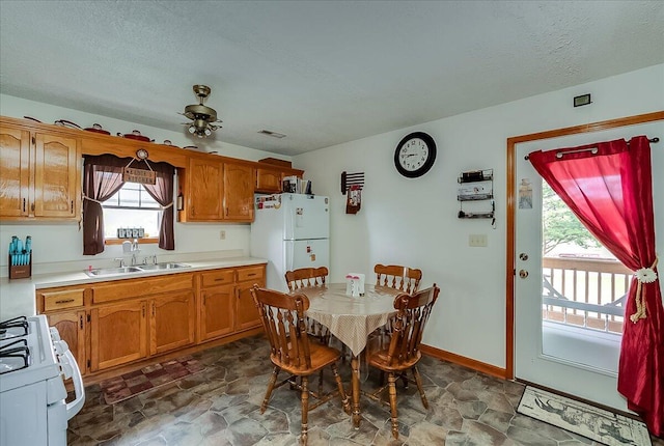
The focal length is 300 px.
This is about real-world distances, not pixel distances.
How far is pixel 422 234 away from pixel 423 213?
230mm

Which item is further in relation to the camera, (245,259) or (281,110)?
(245,259)

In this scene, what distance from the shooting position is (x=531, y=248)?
2541mm

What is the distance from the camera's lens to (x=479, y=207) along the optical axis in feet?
9.30

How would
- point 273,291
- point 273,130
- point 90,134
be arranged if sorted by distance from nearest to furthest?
point 273,291
point 90,134
point 273,130

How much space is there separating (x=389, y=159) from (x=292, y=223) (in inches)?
53.9

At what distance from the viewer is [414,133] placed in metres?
3.26

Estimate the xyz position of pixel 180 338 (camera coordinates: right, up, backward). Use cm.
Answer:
(-153, -116, -307)

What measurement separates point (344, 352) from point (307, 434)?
1.02 metres

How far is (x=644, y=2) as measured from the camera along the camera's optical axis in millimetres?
1465

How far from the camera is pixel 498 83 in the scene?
91.4 inches

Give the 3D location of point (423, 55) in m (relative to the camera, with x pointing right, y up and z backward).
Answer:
(0.58, 1.06, -1.93)

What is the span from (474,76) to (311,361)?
2.32m

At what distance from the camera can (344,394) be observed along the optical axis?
86.9 inches

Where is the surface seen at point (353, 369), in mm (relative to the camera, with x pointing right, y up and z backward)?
(144, -991, -2057)

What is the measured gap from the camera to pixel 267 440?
1909 millimetres

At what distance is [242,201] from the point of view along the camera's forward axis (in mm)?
3865

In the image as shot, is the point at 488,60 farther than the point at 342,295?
No

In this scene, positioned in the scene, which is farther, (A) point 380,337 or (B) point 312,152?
(B) point 312,152

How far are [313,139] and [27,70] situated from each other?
2.54 metres

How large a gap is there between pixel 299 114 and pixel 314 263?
6.01 ft

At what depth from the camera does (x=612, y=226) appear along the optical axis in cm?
216

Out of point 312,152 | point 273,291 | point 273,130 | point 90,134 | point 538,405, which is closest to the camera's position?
point 273,291
